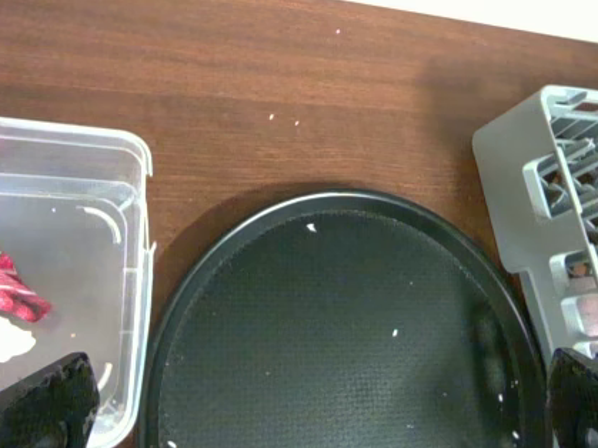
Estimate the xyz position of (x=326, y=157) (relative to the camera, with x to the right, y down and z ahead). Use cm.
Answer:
(2.8, -6.7, 46.7)

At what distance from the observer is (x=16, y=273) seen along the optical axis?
0.34m

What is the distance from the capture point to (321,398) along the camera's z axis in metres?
0.39

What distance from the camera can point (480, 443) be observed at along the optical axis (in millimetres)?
412

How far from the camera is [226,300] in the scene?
1.279ft

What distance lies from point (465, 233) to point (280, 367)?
246 mm

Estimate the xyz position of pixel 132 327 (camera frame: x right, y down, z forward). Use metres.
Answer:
(-0.126, 0.079, 0.362)

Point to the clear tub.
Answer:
(132, 240)

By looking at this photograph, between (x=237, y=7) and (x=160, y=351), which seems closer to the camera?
(x=160, y=351)

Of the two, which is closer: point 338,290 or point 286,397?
point 286,397

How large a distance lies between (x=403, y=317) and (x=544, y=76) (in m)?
0.42

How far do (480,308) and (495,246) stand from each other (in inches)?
3.13

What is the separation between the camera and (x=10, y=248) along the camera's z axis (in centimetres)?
35.6

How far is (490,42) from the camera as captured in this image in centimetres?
60.3

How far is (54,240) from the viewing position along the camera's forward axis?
0.37 meters

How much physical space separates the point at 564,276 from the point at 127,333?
1.261 feet

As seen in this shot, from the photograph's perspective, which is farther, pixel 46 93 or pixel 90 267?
pixel 46 93

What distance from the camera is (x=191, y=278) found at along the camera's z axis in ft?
1.23
